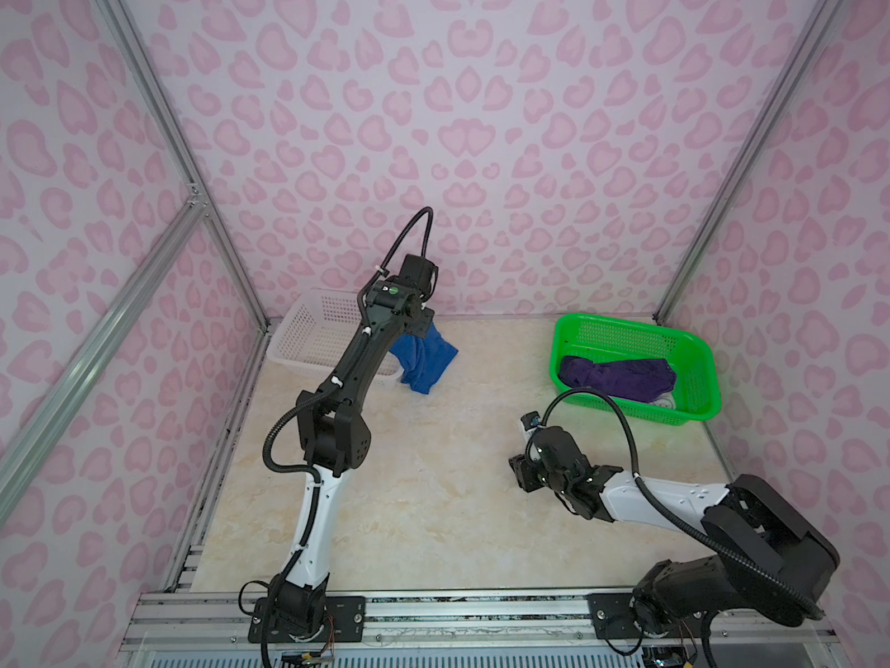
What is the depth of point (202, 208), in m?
0.923
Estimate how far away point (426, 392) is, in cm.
106.4
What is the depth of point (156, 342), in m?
0.842
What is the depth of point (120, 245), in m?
0.740
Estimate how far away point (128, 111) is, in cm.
75.5
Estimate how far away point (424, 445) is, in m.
0.972
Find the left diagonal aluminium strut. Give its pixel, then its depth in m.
(185, 217), 0.881 m
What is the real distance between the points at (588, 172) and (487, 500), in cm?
76.1
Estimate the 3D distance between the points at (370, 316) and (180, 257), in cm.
55.8
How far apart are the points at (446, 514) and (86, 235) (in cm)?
81.0
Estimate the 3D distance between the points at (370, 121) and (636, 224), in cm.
67.5
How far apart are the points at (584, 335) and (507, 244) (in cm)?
32.2
